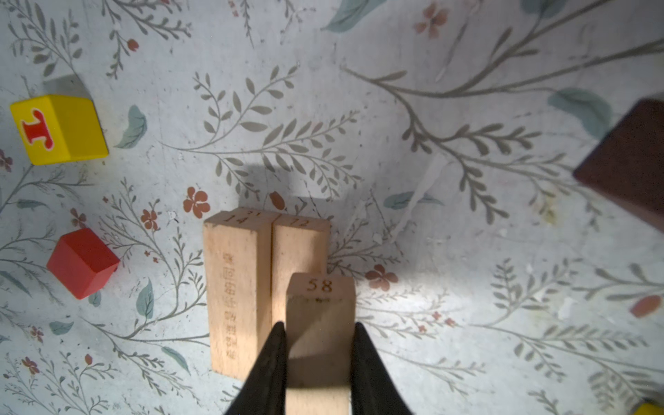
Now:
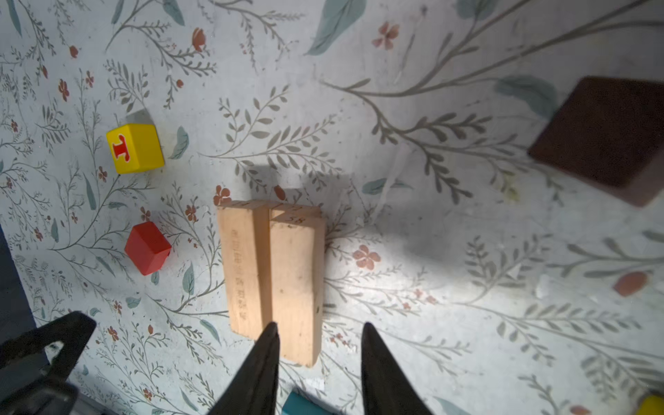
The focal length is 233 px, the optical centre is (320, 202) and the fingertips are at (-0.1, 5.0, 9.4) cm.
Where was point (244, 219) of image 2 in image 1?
[245, 242]
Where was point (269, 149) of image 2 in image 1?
[266, 146]
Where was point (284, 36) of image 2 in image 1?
[295, 1]
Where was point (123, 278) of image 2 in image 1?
[44, 298]
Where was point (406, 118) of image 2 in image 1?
[445, 124]
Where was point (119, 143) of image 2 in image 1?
[34, 122]
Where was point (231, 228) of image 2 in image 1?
[224, 251]
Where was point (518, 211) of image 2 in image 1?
[553, 235]
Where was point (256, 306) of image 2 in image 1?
[251, 345]
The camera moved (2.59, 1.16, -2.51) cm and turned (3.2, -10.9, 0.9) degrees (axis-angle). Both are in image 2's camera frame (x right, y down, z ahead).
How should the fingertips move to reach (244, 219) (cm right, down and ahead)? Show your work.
In image 1: (245, 242)
Lens distortion: small
With the camera's turn undone = (245, 242) rotated by (-3.2, 10.9, -0.9) degrees = (292, 254)
Shift in x = 292 − 244 = 48 px
Pixels from centre = 292 − 320 = -28 px
Depth = (focal length × move right − pixels from centre × move ahead) ÷ shift = (233 × 2.59 − (-28) × (-2.51)) ÷ 48 = (603.47 − 70.28) ÷ 48 = 533.19 ÷ 48 = 11.1 cm
Right of the camera = (x − centre x) × depth ÷ focal length = (244 − 320) × 11.1 ÷ 233 = -3.6 cm
Down from the camera = (y − centre y) × depth ÷ focal length = (219 − 202) × 11.1 ÷ 233 = 0.8 cm
From the fingertips = (right, down, depth) − fingertips = (-3.6, 0.8, 11.1) − (-0.1, 5.0, 9.4) = (-3.5, -4.2, 1.7) cm
Between the fingers? no
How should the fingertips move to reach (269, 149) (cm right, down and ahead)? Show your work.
In image 1: (266, 146)
Lens distortion: small
With the camera's turn undone = (266, 146) rotated by (-3.2, 10.9, -0.9) degrees = (311, 161)
Shift in x = 311 − 269 = 42 px
Pixels from centre = 311 − 320 = -9 px
Depth = (focal length × move right − pixels from centre × move ahead) ÷ shift = (233 × 2.59 − (-9) × (-2.51)) ÷ 42 = (603.47 − 22.59) ÷ 42 = 580.88 ÷ 42 = 13.8 cm
Right of the camera ≈ -3.0 cm
Down from the camera ≈ -2.9 cm
From the fingertips = (right, down, depth) − fingertips = (-3.0, -2.9, 13.8) − (-0.1, 5.0, 9.4) = (-2.9, -7.9, 4.4) cm
Between the fingers? no
